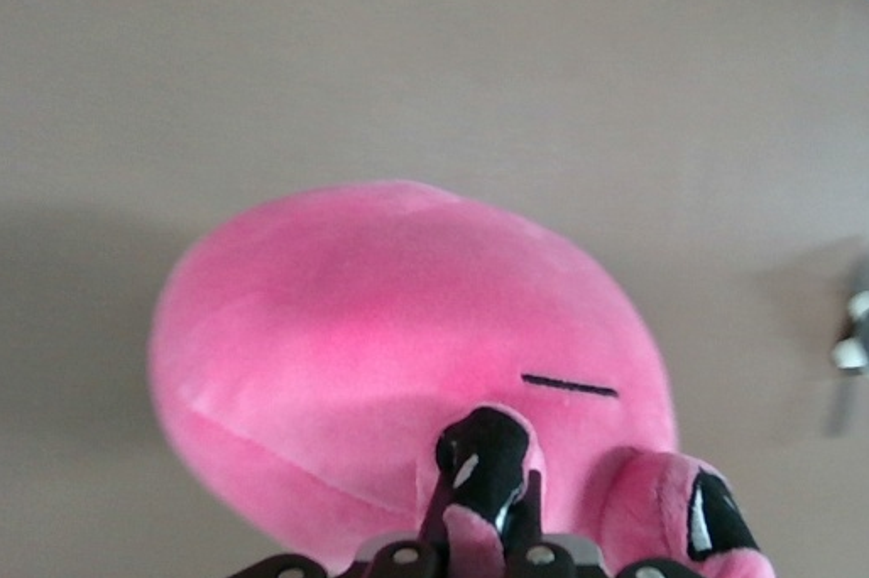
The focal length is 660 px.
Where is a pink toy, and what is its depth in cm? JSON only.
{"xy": [342, 320], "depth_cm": 18.7}
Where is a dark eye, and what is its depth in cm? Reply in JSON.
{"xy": [530, 377], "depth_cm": 17.7}
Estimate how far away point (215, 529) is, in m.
0.516
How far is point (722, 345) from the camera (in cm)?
78.2
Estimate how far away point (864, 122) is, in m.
0.858
